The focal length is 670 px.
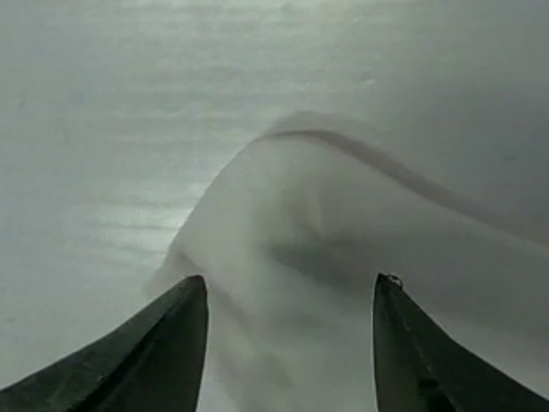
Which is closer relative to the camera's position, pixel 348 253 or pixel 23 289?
pixel 348 253

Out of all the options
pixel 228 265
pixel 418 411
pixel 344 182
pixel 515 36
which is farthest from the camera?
pixel 228 265

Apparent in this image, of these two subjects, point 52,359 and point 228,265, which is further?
point 52,359

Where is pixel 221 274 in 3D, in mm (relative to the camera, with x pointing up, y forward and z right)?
(-18, 175, -14)

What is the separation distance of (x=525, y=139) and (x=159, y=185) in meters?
0.090

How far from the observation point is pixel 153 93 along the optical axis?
0.167 metres

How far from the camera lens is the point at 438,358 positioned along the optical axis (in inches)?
3.76

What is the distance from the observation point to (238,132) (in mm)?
161

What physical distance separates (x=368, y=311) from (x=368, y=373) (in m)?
0.017

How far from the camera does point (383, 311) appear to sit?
0.420 ft

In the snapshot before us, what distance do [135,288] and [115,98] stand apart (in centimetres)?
5.3

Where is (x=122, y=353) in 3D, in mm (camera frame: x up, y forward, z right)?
(-22, 100, -22)

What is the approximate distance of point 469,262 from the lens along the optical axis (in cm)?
14.8

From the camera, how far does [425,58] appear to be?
0.461 ft

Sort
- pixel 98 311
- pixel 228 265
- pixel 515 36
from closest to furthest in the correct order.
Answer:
pixel 515 36, pixel 228 265, pixel 98 311

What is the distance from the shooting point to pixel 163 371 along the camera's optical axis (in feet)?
0.355

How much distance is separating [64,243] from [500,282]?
4.66 inches

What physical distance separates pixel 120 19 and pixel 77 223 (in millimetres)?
58

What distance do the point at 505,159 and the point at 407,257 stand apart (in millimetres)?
31

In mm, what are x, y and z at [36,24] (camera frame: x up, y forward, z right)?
(46, 172, -60)

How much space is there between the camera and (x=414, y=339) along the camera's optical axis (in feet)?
0.340

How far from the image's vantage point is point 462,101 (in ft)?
0.460

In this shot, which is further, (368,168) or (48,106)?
(48,106)
